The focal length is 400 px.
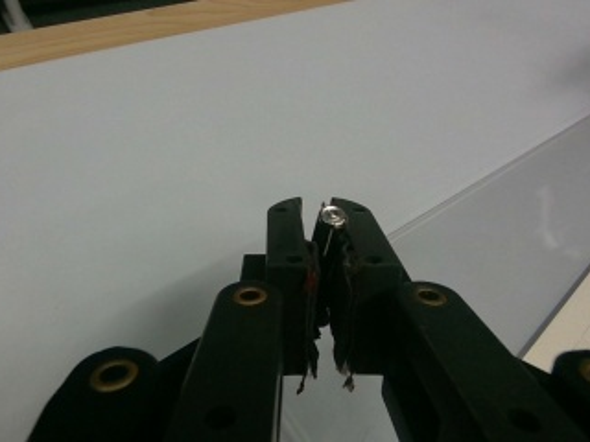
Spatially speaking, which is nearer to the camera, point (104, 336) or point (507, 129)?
point (104, 336)

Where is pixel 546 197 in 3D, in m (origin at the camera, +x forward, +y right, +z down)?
(0.203, 0.125, -0.011)

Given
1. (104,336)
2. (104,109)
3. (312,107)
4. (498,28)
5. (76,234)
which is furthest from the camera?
(498,28)

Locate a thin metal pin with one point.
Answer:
[332, 218]

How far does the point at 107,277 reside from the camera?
0.456 ft

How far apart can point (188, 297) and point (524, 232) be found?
15.0cm

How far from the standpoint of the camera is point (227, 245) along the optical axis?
155mm

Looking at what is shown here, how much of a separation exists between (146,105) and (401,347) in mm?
181

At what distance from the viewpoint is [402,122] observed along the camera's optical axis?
22.6 centimetres

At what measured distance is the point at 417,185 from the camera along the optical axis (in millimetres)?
195

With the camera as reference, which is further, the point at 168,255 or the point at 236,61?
the point at 236,61

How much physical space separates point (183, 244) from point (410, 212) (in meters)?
0.100

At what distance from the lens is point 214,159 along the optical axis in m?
0.185

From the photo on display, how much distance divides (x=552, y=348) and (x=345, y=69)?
7.38 inches

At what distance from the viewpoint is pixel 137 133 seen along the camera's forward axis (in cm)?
18.7

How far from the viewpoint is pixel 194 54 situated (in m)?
0.238

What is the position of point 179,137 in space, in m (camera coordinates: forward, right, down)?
(0.191, -0.056, -0.041)

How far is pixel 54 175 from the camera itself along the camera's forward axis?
0.163m
